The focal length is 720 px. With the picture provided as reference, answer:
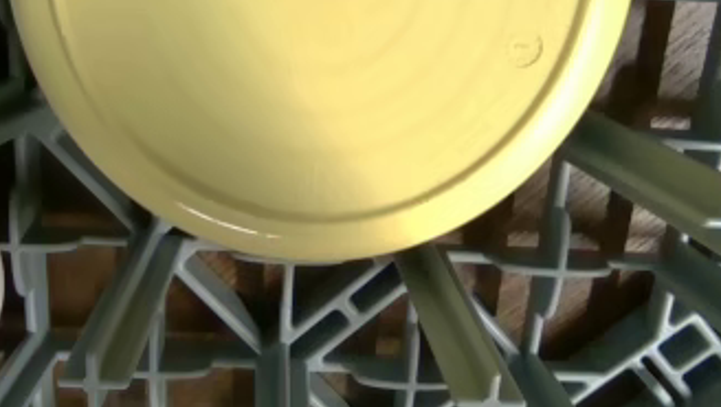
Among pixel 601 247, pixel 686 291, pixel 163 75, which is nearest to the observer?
pixel 163 75

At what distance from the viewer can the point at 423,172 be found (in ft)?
0.392

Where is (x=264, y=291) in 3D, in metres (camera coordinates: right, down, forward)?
(-0.029, 0.027, 0.214)

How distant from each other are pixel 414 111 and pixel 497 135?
0.048ft

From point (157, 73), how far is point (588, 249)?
0.506ft

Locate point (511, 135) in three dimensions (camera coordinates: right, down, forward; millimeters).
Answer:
(24, -11, 120)

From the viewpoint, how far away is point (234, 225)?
0.120m

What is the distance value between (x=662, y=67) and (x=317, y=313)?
0.123 m

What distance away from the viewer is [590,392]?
9.56 inches

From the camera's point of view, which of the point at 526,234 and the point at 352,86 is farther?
the point at 526,234

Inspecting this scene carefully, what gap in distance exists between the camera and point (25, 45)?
0.109m

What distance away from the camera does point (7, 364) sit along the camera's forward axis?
192 millimetres

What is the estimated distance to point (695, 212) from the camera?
0.436ft

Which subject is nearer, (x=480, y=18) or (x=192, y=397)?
(x=480, y=18)

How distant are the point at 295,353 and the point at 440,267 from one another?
0.061 m

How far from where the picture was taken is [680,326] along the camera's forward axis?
22.3 cm

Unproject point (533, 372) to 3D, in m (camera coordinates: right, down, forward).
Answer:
(0.050, 0.050, 0.217)

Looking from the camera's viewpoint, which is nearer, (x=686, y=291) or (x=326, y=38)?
(x=326, y=38)

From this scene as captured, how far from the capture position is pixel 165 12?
107 millimetres

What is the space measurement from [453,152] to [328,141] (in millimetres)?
21

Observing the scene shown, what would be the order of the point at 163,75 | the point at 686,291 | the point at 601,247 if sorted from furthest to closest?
1. the point at 601,247
2. the point at 686,291
3. the point at 163,75

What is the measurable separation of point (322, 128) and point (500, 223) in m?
0.112

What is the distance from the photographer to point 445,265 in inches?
7.02
